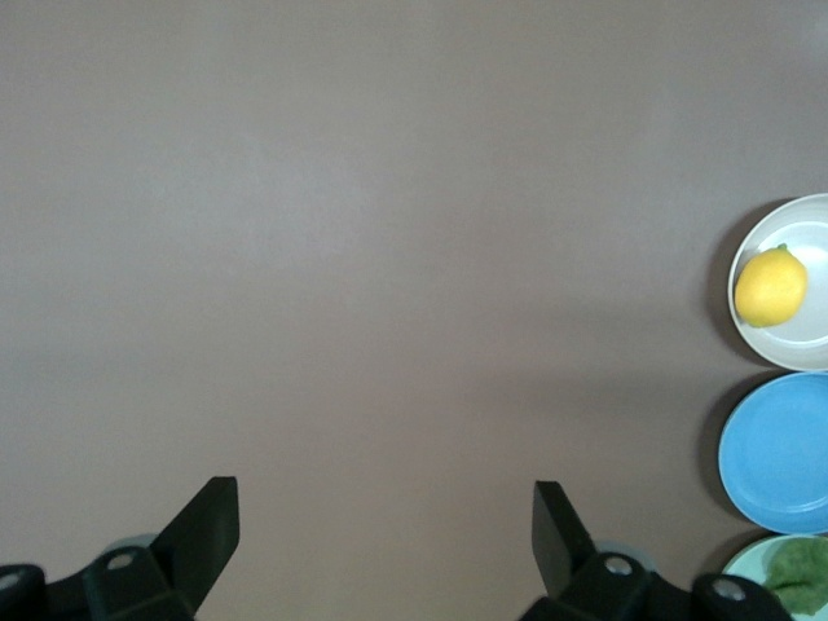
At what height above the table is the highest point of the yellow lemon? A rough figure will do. About 6 centimeters.
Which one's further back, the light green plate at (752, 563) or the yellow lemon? The light green plate.
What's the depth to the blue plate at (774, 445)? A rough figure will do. About 59 centimeters.
